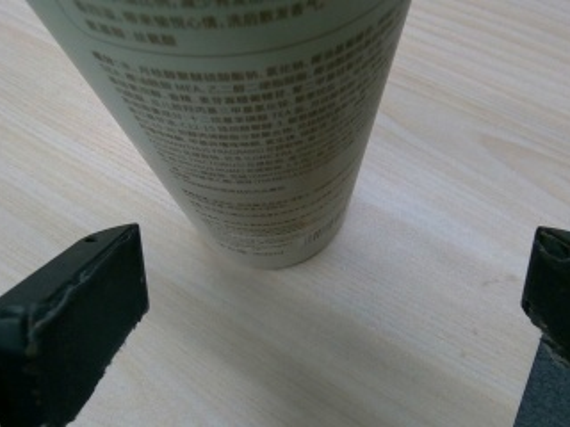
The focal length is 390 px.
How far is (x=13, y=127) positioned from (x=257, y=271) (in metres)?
0.160

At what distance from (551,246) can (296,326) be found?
4.54 inches

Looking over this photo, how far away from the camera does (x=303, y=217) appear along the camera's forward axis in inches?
5.00

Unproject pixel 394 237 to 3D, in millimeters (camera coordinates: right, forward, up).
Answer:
(53, 186, -12)

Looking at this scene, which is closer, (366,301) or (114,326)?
(114,326)

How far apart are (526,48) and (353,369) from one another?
0.694 ft

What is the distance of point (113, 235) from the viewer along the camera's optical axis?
84 millimetres

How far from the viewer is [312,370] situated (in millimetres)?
166

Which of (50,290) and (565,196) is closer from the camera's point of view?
(50,290)

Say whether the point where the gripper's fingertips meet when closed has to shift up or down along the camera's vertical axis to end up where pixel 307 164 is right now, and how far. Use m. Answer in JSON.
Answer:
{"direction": "up", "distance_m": 0.018}

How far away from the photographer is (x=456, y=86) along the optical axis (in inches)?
8.58

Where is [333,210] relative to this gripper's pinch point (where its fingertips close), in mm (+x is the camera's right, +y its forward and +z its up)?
(5, 30, 7)

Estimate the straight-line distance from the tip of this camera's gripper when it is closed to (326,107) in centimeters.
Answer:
4.4

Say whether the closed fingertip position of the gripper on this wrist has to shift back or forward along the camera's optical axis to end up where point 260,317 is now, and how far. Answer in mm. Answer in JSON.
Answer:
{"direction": "forward", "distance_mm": 63}

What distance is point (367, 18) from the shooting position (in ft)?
0.208

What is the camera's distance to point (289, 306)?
17.6 cm

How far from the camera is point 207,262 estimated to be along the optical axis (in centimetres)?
18.5

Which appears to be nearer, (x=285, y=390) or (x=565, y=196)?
(x=285, y=390)

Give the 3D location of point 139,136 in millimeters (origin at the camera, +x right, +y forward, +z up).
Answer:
(-33, 89, 18)

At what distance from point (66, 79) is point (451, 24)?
234 mm

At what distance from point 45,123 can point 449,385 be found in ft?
0.799

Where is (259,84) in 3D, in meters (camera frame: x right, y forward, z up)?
(-0.004, 0.066, 0.022)

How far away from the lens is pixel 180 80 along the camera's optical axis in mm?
64

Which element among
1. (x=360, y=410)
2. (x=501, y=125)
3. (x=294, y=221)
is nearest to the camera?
(x=294, y=221)

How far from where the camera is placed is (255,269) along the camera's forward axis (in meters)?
0.183

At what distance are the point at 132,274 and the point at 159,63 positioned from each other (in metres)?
0.048

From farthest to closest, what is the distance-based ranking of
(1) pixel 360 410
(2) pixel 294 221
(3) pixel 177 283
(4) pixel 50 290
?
1. (3) pixel 177 283
2. (1) pixel 360 410
3. (2) pixel 294 221
4. (4) pixel 50 290
